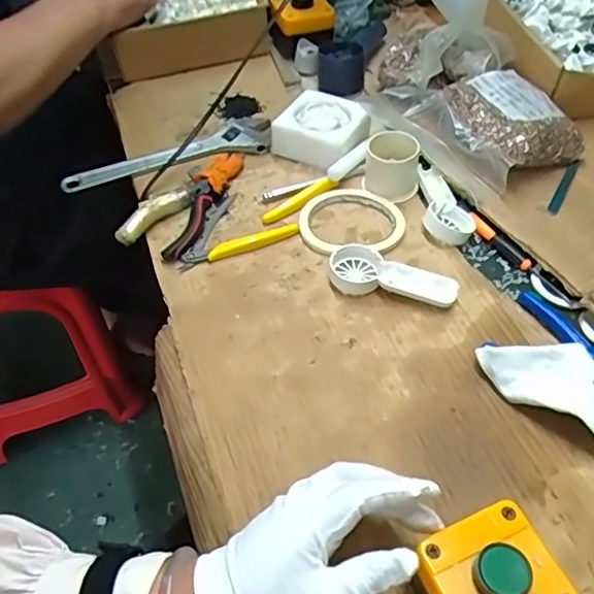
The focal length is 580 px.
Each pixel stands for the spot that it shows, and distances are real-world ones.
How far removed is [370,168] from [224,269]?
0.195 metres

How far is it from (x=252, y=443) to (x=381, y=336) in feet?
0.458

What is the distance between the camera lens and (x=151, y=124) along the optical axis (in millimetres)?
813

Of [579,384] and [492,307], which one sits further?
[492,307]

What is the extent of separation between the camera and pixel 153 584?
1.128 ft

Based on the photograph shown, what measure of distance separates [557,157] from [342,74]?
0.263m

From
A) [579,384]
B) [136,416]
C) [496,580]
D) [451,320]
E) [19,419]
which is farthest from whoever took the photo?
[136,416]

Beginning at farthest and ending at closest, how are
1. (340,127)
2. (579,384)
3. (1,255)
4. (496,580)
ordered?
1. (1,255)
2. (340,127)
3. (579,384)
4. (496,580)

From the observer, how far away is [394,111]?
2.065 ft

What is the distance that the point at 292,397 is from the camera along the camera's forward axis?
45.5 centimetres

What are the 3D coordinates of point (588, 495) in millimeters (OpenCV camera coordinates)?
(199, 135, 398)

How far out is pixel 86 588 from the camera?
1.133ft

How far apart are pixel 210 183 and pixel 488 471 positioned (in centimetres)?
37.2

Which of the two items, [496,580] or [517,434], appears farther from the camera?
[517,434]

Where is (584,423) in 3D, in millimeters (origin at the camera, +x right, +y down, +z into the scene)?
(200, 88, 407)

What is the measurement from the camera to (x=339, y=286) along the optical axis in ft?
1.700

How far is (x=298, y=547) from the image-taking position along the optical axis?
0.311 m

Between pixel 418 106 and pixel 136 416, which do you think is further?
pixel 136 416

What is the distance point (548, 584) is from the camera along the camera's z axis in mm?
315

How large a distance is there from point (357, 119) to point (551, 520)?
0.425m

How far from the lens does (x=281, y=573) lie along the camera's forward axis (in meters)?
0.309

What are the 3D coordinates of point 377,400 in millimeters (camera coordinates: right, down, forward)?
(62, 80, 450)

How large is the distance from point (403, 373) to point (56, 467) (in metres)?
0.960
